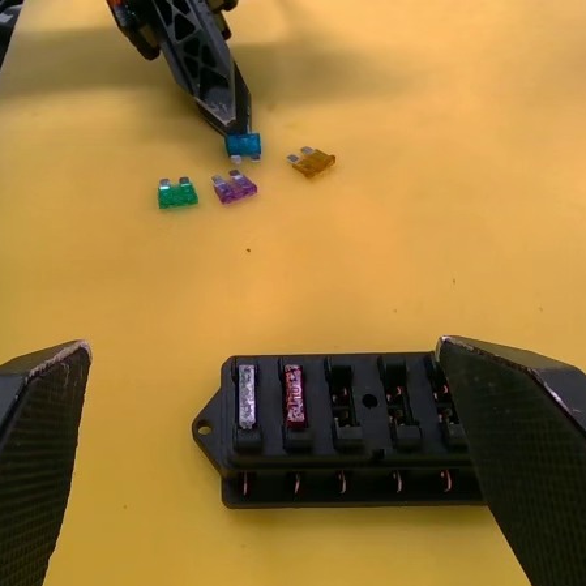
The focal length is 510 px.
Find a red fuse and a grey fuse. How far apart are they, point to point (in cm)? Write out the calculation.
Red fuse: pixel (294, 392), depth ≈ 17.2 cm
Grey fuse: pixel (247, 392), depth ≈ 17.3 cm
Gap in the image plane ≈ 1.6 cm
Depth gap = 17.3 − 17.2 = 0.1 cm
Total distance = √(gap in the image plane² + depth gap²) = √(1.6² + 0.1²) = 1.6 cm
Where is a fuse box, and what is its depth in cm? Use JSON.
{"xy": [349, 431], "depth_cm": 16.6}
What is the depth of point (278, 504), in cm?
17.9
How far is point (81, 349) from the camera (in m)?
0.102
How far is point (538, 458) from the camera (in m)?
0.073
